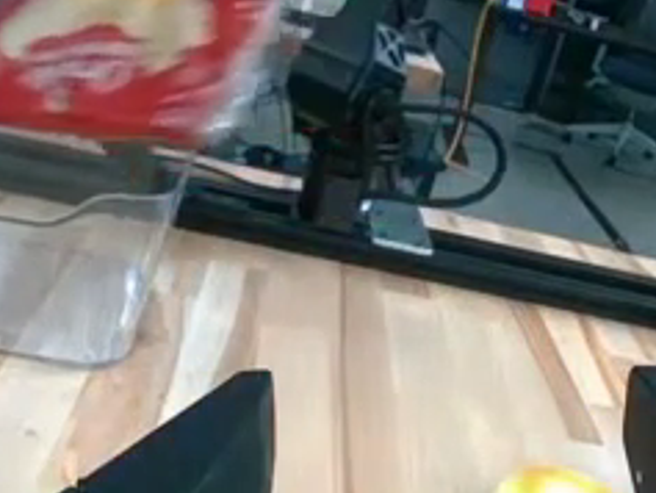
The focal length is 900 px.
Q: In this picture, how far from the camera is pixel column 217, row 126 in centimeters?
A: 37.3
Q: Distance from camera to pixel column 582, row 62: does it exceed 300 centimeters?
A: Yep.
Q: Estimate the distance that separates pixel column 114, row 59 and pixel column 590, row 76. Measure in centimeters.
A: 425.8
